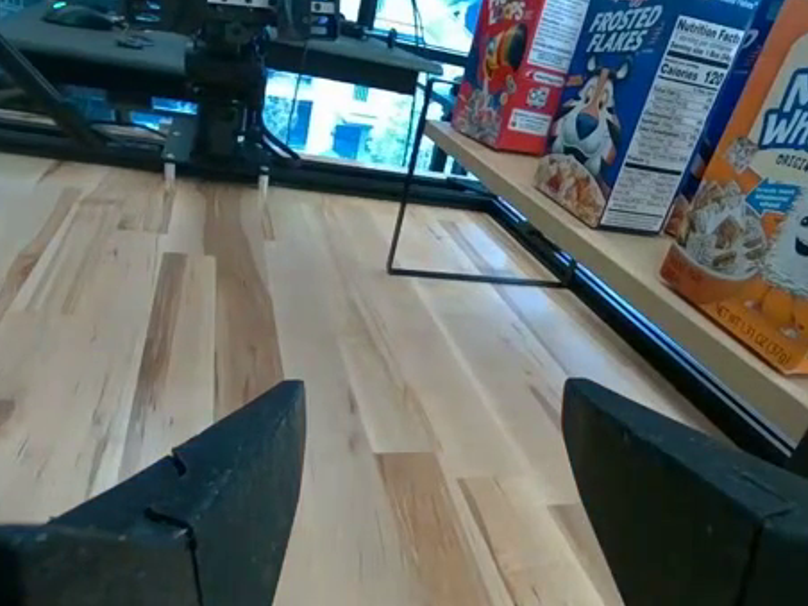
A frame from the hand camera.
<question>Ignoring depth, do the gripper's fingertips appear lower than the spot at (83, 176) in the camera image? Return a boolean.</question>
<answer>True.</answer>
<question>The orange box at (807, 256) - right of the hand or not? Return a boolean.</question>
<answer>True</answer>
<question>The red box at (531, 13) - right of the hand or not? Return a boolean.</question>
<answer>True</answer>
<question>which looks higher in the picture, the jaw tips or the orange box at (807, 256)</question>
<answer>The orange box at (807, 256).</answer>
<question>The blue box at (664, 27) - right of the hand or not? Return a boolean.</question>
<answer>True</answer>
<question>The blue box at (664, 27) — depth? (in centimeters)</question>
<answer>About 25.4 cm.</answer>
